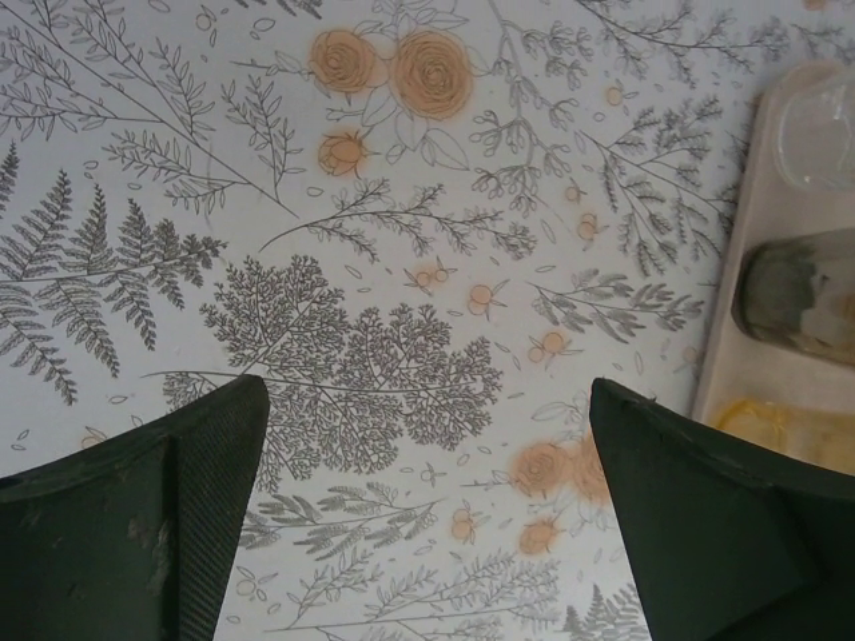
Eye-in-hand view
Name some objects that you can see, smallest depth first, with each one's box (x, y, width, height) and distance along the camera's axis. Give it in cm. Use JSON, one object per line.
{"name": "yellow translucent container", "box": [715, 399, 140, 76], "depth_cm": 23.6}
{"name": "glass jar", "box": [733, 228, 122, 137], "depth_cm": 23.9}
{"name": "clear plastic cup", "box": [776, 69, 79, 122], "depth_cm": 29.1}
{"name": "beige tray", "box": [692, 61, 163, 364], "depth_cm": 30.1}

